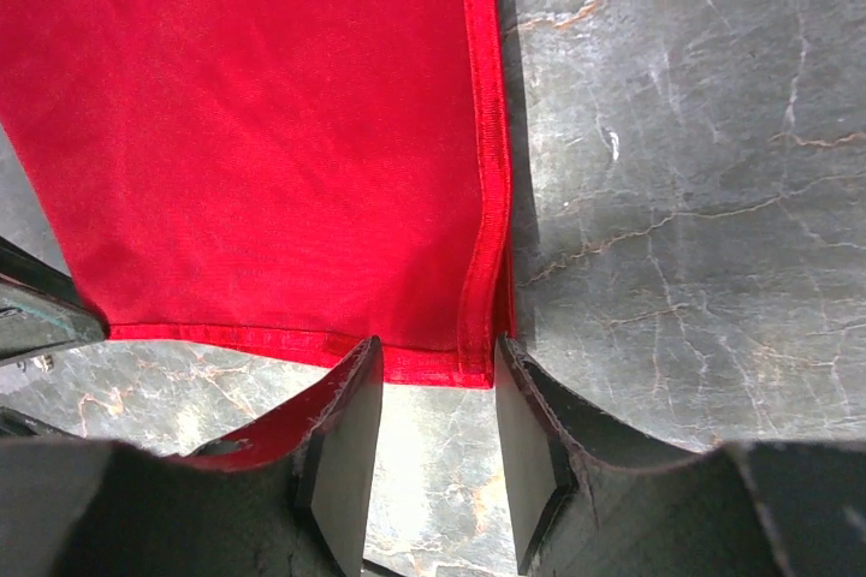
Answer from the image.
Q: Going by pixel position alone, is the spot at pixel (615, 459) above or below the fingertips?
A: In the image, the spot at pixel (615, 459) is below the fingertips.
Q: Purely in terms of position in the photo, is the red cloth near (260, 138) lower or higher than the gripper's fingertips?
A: In the photo, the red cloth near (260, 138) appears higher than the gripper's fingertips.
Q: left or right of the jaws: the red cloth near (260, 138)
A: My answer: left.
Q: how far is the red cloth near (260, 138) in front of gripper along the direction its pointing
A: 7.2 centimeters from the fingertips.
